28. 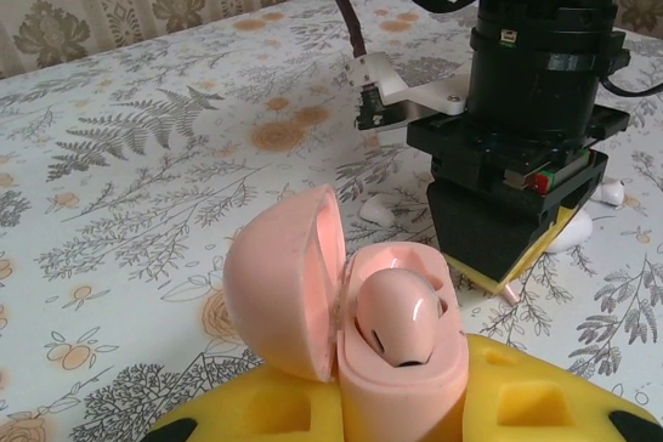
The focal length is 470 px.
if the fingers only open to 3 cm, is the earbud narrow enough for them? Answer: Yes.
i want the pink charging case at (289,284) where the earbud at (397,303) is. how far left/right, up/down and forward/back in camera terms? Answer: Right 1.4 cm, down 0.4 cm, forward 0.6 cm.
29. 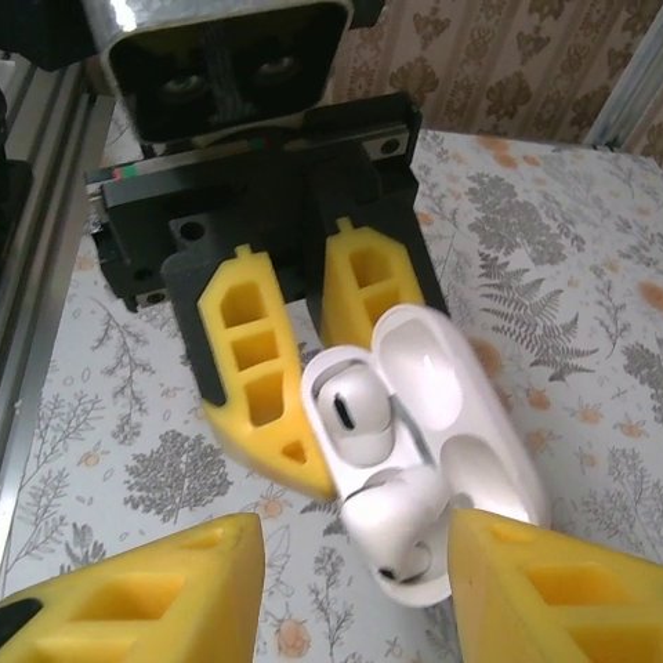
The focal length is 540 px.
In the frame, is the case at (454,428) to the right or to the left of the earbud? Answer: Right.
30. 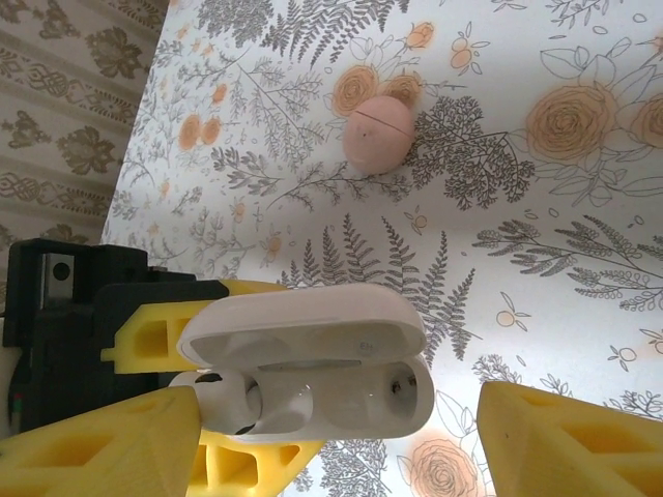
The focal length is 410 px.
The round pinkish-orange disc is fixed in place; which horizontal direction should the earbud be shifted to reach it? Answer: Right.
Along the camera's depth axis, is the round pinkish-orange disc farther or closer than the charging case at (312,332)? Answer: Farther.
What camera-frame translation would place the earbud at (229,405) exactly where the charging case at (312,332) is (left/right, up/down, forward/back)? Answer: Right 2.1 cm, up 1.9 cm, back 0.7 cm.
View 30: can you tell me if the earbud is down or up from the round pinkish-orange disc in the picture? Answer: Down.
